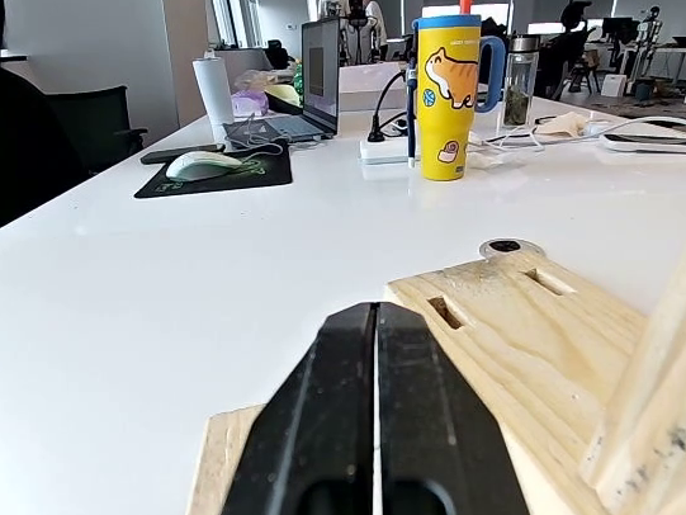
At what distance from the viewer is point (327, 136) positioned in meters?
0.950

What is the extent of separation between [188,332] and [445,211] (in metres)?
0.319

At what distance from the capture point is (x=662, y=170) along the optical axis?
0.538 meters

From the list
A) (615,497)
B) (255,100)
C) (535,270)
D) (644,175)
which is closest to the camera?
(615,497)

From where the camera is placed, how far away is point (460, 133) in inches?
22.03

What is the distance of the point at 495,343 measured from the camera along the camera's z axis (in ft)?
0.678

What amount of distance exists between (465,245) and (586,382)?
0.219 metres

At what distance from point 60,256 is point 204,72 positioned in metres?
0.874

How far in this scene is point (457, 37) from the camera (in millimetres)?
503

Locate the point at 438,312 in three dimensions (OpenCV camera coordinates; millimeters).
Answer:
(65, 38, 254)

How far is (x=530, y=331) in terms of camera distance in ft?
0.696

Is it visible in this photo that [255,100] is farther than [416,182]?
Yes

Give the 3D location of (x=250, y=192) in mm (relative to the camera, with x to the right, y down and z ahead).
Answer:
(-140, -98, 607)

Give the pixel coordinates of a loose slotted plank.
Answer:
(217,490)

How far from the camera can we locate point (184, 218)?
1.712 feet

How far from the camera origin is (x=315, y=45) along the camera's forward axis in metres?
1.021

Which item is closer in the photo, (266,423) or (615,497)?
(266,423)

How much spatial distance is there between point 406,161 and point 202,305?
486 millimetres
